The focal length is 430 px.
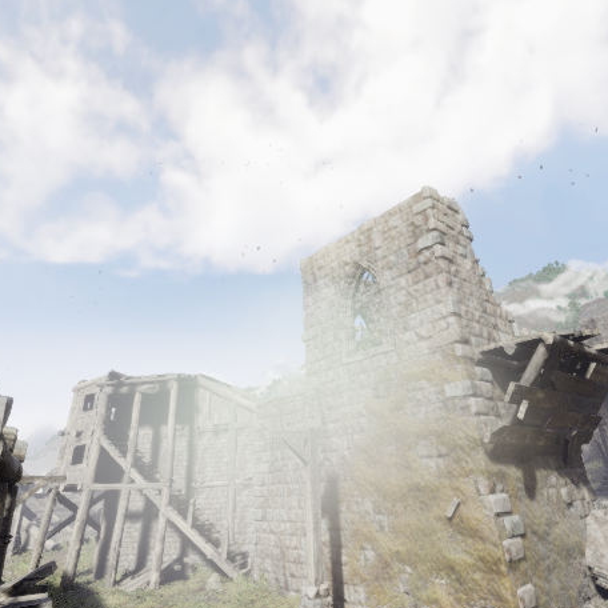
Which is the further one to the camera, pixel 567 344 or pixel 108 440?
pixel 108 440

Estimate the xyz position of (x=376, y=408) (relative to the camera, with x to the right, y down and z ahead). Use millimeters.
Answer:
(2096, 2969, 12376)

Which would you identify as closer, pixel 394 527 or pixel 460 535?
pixel 460 535

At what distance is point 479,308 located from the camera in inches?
478

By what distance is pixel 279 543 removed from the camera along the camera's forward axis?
53.6 feet

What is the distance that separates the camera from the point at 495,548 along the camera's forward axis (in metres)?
9.22

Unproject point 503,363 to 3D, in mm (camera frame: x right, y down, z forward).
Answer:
(5454, 1605, 11665)

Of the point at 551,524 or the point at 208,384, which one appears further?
the point at 208,384

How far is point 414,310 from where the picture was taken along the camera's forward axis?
474 inches

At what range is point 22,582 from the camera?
6.50 metres

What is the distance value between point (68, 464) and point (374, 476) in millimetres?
19841

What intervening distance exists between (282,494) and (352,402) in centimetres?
602

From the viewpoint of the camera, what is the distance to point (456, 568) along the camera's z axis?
978 centimetres

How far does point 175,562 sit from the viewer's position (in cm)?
2225

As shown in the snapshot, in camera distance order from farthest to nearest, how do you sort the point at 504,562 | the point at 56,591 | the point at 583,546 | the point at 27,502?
the point at 27,502 > the point at 56,591 > the point at 583,546 > the point at 504,562

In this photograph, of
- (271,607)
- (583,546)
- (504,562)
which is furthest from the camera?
(271,607)

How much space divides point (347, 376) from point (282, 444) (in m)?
5.52

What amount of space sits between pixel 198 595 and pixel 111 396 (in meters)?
11.7

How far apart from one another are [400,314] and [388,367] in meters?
1.57

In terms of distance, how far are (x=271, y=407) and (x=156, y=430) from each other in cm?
1098

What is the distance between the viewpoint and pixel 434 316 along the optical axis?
37.7 ft

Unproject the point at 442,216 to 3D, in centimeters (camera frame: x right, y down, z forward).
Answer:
(410, -259, 1239)

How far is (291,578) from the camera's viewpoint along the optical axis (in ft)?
50.8
